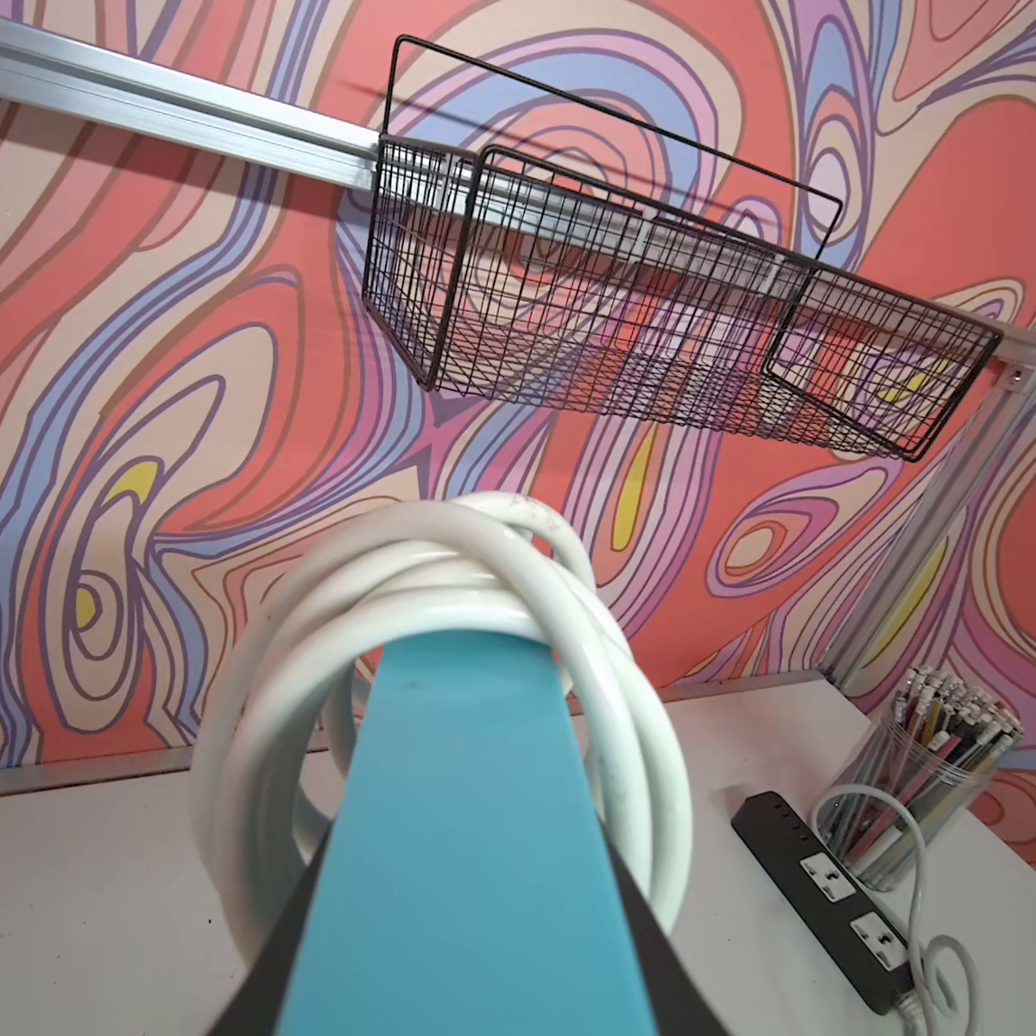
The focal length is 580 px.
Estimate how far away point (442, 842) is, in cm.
6.7
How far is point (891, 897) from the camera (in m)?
0.53
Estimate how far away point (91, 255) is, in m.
0.34
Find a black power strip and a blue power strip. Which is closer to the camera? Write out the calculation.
Black power strip: at (818, 895), depth: about 49.3 cm
Blue power strip: at (469, 808), depth: about 7.1 cm
Comparison: 7.1 < 49.3
Closer: blue power strip
